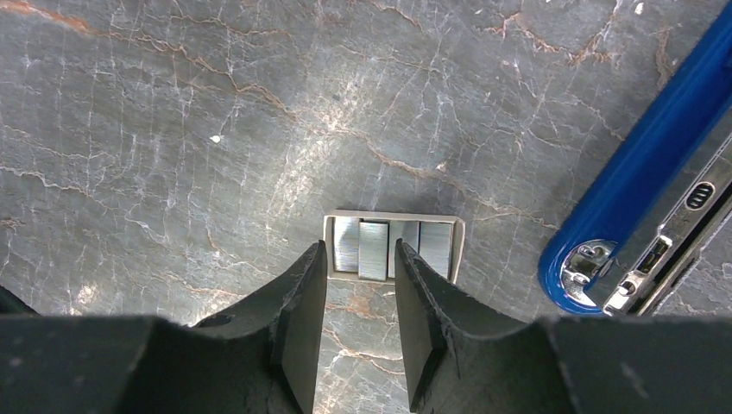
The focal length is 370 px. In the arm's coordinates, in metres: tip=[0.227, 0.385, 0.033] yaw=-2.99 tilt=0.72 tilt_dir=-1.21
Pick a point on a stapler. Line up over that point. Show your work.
Stapler: pixel (639, 164)
Where the gripper would land: (364, 243)
Error right in the picture: about 0.103 m
Error up in the picture: about 0.036 m
Picture right, in the arm's axes = (cos(yaw), sin(yaw)) = (cos(-2.99), sin(-2.99)) = (-0.989, -0.151)
Picture up, in the arm's axes = (-sin(yaw), cos(yaw)) = (0.151, -0.989)
Move = error right * picture right + error up * picture up = 0.103 * (-0.989, -0.151) + 0.036 * (0.151, -0.989) = (-0.096, -0.051) m
New position = tip + move = (0.227, 0.385) + (-0.096, -0.051) = (0.131, 0.334) m
Distance to move = sqrt((-0.096)^2 + (-0.051)^2) = 0.109 m
Lined up already (within 0.02 m)? 0.109 >= 0.02, so no
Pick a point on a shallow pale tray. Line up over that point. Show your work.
Shallow pale tray: pixel (459, 250)
Where the gripper would land: (364, 243)
Error right in the picture: about 0.040 m
Error up in the picture: about -0.002 m
Picture right, in the arm's axes = (cos(yaw), sin(yaw)) = (cos(-2.99), sin(-2.99)) = (-0.989, -0.151)
Picture up, in the arm's axes = (-sin(yaw), cos(yaw)) = (0.151, -0.989)
Move = error right * picture right + error up * picture up = 0.040 * (-0.989, -0.151) + (-0.002) * (0.151, -0.989) = (-0.040, -0.004) m
New position = tip + move = (0.227, 0.385) + (-0.040, -0.004) = (0.187, 0.381) m
Distance to move = sqrt((-0.040)^2 + (-0.004)^2) = 0.040 m
Lined up already (within 0.02 m)? 0.040 >= 0.02, so no
